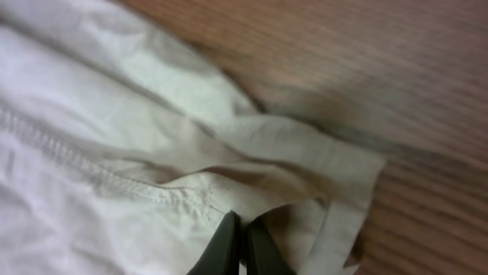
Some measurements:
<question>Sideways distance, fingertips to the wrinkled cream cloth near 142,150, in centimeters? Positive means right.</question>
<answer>-7.2</answer>
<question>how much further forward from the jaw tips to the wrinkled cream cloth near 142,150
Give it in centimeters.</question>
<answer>8.6</answer>
